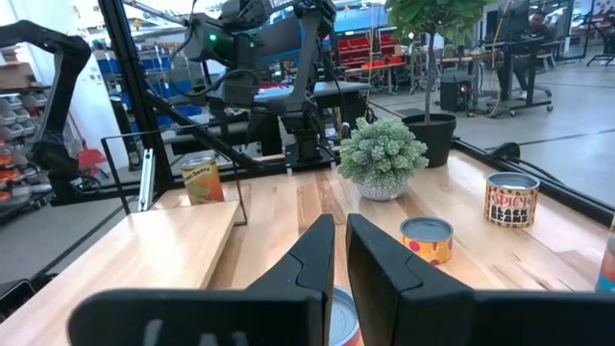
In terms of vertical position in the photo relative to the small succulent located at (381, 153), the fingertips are further down.
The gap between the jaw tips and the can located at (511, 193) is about 39.9 cm.
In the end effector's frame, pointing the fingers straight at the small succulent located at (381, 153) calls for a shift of 9.7 cm to the right and 8.4 cm down.
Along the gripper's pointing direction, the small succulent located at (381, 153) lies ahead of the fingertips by 36.8 cm.
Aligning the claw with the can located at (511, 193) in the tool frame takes 25.7 cm to the right and 11.4 cm down.
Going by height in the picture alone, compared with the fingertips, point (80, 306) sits lower.
